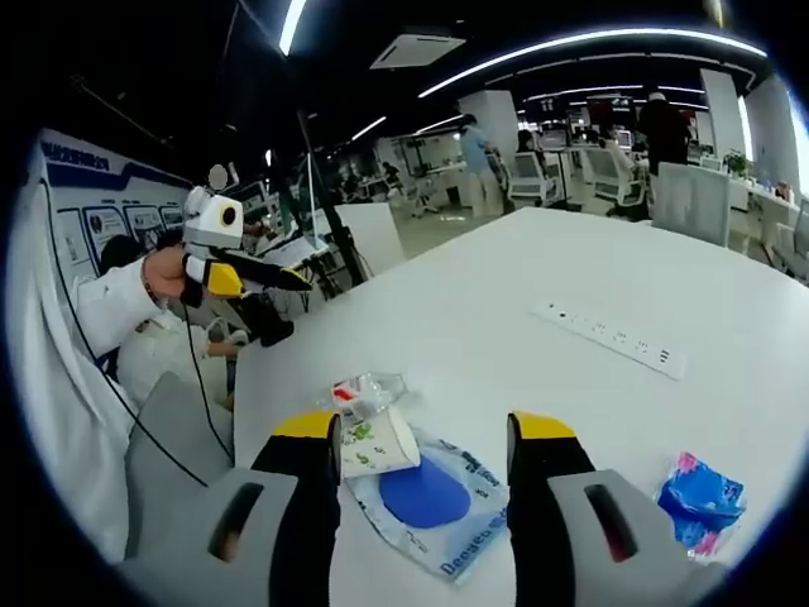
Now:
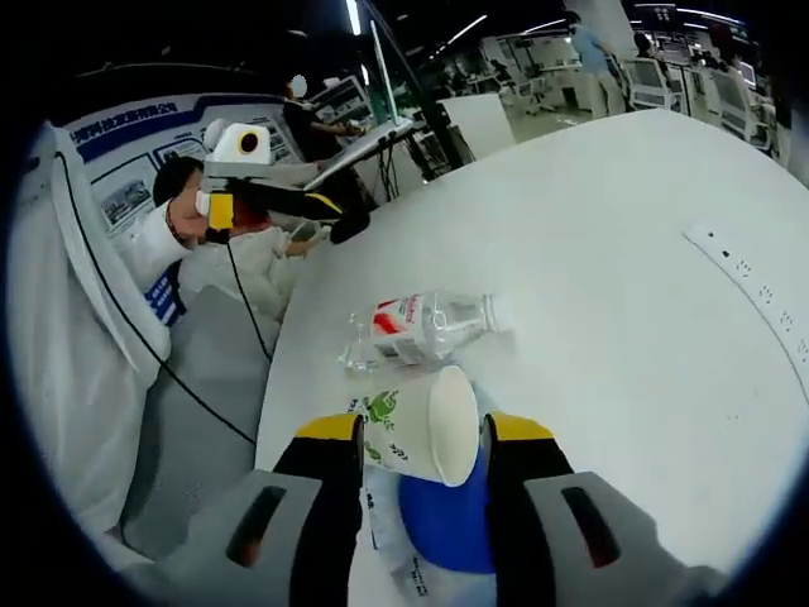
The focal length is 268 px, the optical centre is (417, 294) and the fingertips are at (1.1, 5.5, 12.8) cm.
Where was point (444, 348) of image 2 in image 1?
[382, 405]
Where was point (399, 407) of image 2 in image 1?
[374, 427]
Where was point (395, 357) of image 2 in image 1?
[350, 415]
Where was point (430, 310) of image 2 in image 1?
[370, 383]
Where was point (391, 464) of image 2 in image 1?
[375, 463]
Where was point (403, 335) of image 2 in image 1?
[357, 400]
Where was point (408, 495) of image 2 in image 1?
[387, 492]
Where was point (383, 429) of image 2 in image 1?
[367, 440]
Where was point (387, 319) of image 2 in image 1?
[344, 391]
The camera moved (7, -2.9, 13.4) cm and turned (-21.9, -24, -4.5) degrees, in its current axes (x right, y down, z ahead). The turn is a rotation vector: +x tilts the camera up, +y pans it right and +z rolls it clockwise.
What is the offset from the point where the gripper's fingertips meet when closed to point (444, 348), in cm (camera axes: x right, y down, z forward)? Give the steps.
Match in image 1: (382, 405)
Lens distortion: too large to triangulate
Depth ≈ 20.8 cm
Right of the camera = (x - centre x) · depth / focal length = (444 - 417) · 20.8 / 268 = 2.1 cm
Down from the camera = (y - centre y) · depth / focal length = (348 - 294) · 20.8 / 268 = 4.2 cm
Offset = (right, down, depth) - fingertips = (2.1, 4.2, 20.8) - (1.1, 5.5, 12.8) = (1.0, -1.3, 8.0) cm
Would the fingertips close on that exact spot? no
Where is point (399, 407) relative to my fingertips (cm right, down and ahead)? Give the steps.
Match in image 1: (374, 427)
Lens distortion: too large to triangulate
Depth ≈ 13.8 cm
Right of the camera ≈ -1.0 cm
Down from the camera ≈ 6.2 cm
Offset = (right, down, depth) - fingertips = (-1.0, 6.2, 13.8) - (1.1, 5.5, 12.8) = (-2.1, 0.7, 1.0) cm
Would the fingertips close on that exact spot? maybe
